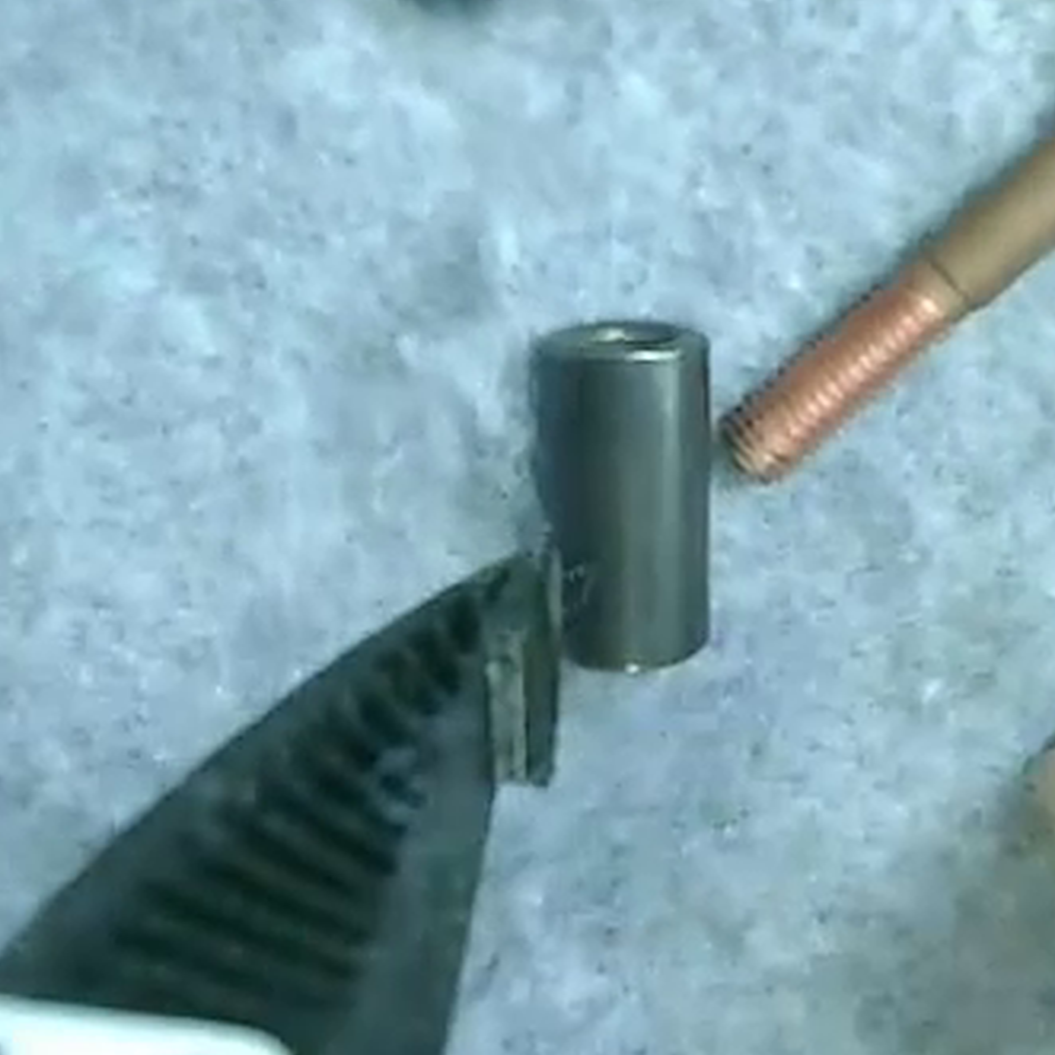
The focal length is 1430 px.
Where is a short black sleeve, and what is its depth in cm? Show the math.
Position in the image: (626, 489)
Opposite edges: (618, 323), (629, 670)
Span in the image = √((629 − 618)² + (670 − 323)²) = 347 px
Real span ≈ 3.7 cm
Depth = focal length × real span / span in the image = 1430 × 3.7 / 347 = 15.2 cm
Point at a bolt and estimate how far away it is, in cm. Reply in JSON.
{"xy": [1040, 186], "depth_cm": 15.2}
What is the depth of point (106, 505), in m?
0.154
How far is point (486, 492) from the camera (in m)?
0.158
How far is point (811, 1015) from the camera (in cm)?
17.4
